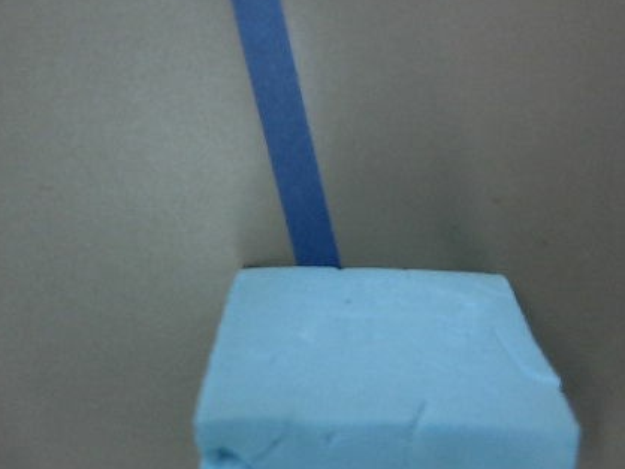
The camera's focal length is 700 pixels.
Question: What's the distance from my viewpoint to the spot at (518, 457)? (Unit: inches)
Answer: 4.3in.

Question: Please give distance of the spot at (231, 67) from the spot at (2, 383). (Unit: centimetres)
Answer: 10.8cm.

